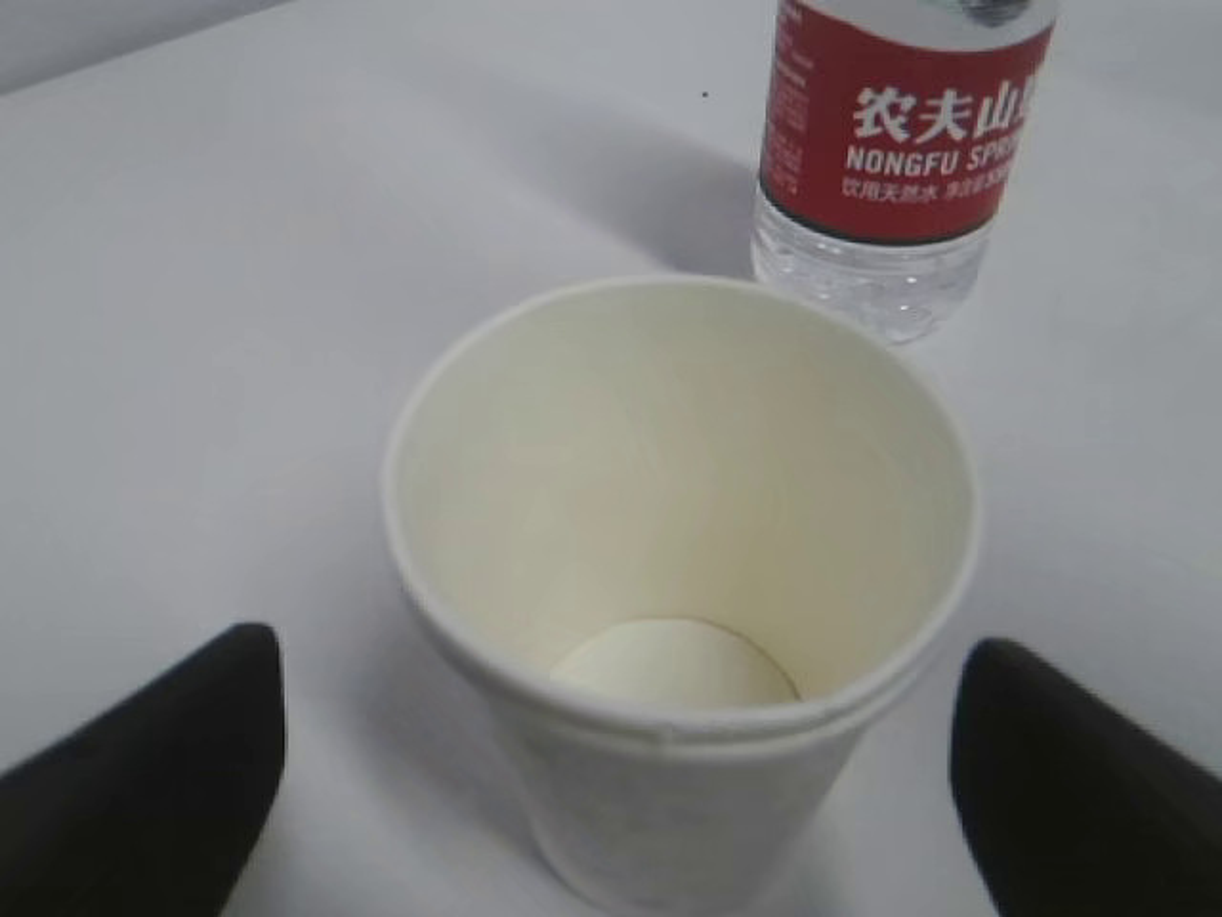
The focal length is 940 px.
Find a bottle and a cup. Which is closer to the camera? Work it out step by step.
Bottle: at (898, 96), depth: about 20.6 cm
Cup: at (684, 507), depth: about 16.5 cm
Comparison: 16.5 < 20.6
Answer: cup
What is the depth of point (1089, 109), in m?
0.348
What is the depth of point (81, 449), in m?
0.232
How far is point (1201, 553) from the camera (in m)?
0.202
